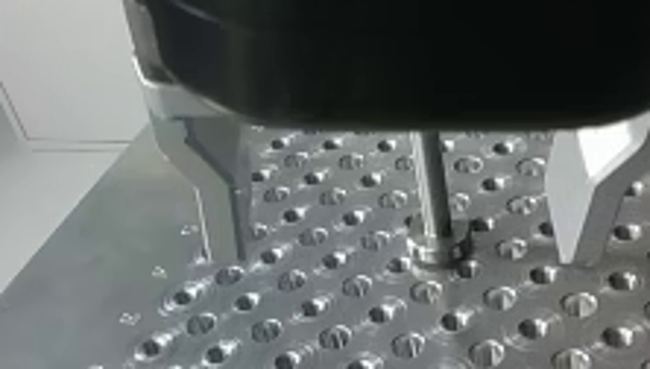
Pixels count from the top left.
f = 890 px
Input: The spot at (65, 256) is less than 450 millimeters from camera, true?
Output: Yes
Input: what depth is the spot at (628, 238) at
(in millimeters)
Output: Depth: 245 millimeters.
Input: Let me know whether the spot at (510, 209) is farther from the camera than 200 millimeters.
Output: Yes
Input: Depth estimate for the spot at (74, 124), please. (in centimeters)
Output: The depth is 174.0 centimeters.
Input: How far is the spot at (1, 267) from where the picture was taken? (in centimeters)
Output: I'd estimate 151.7 centimeters.
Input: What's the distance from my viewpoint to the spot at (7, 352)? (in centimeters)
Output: Roughly 25.6 centimeters.
